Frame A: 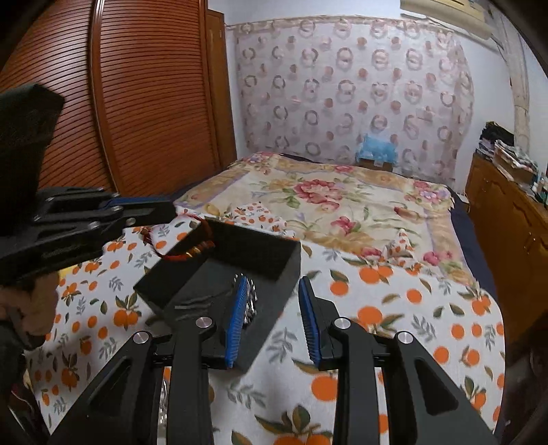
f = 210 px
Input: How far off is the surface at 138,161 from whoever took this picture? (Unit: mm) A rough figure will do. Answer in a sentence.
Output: As far as I can tell, the surface at 138,161 is 800 millimetres from the camera.
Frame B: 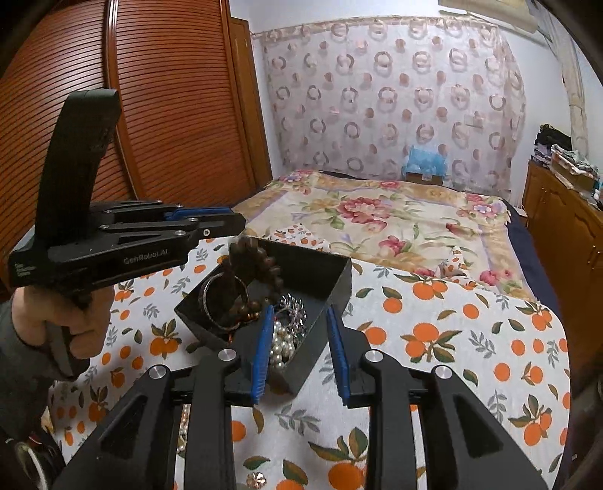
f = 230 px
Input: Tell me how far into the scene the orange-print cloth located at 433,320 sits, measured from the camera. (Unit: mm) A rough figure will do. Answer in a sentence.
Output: In camera coordinates, the orange-print cloth located at 433,320 has a depth of 205 millimetres.
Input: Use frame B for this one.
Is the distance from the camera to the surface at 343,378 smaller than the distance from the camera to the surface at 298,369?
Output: yes
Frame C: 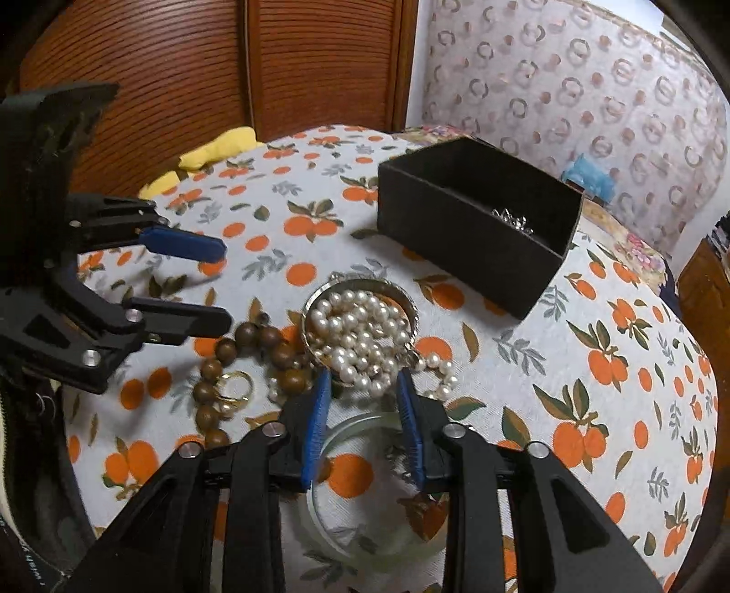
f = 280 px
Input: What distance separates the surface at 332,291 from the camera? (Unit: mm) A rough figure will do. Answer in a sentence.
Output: The surface at 332,291 has a depth from the camera of 152 millimetres.
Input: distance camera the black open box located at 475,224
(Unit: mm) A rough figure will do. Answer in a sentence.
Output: The z-distance from the camera to the black open box located at 475,224 is 144 millimetres.
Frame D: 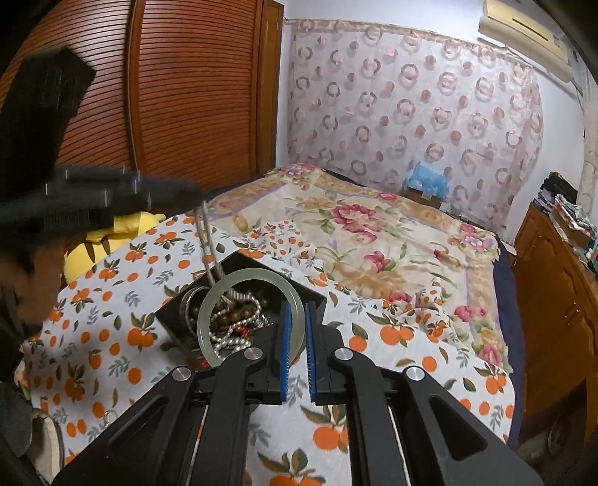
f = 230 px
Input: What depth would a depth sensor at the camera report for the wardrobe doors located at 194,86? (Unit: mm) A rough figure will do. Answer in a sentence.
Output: The wardrobe doors located at 194,86 lie at roughly 744 millimetres from the camera.
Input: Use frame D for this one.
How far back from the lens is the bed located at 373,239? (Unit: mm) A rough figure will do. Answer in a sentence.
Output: In camera coordinates, the bed located at 373,239 has a depth of 913 millimetres.
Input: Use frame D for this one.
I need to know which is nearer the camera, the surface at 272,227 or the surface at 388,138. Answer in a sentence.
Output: The surface at 272,227 and the surface at 388,138 differ in depth, and the closer of them is the surface at 272,227.
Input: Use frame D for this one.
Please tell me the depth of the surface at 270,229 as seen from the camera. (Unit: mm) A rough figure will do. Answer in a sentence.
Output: The surface at 270,229 appears at a camera distance of 872 millimetres.
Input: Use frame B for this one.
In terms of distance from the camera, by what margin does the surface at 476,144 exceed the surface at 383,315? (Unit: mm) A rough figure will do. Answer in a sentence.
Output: Relative to the camera, the surface at 476,144 is deeper than the surface at 383,315 by 1069 millimetres.
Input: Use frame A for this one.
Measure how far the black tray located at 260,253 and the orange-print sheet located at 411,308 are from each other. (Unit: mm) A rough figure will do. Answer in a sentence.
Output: The Euclidean distance from the black tray located at 260,253 to the orange-print sheet located at 411,308 measures 186 millimetres.
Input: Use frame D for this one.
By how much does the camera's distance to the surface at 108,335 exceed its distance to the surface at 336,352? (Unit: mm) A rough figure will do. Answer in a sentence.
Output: The range offset of the surface at 108,335 beyond the surface at 336,352 is 138 millimetres.
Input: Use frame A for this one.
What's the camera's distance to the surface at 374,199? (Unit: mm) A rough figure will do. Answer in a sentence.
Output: Relative to the camera, the surface at 374,199 sits at a depth of 950 millimetres.
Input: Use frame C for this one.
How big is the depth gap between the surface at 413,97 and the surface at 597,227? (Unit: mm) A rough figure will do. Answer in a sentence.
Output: The extra depth of the surface at 413,97 over the surface at 597,227 is 942 millimetres.
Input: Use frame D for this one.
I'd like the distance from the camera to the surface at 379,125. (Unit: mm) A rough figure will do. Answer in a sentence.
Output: Looking through the camera, the surface at 379,125 is about 1634 millimetres away.
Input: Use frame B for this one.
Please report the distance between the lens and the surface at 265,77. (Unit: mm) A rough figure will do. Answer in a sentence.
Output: The camera is separated from the surface at 265,77 by 1751 millimetres.
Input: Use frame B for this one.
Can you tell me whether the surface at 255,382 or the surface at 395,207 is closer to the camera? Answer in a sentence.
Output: Of the surface at 255,382 and the surface at 395,207, the lower depth value goes to the surface at 255,382.
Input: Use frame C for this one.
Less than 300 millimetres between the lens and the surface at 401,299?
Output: yes
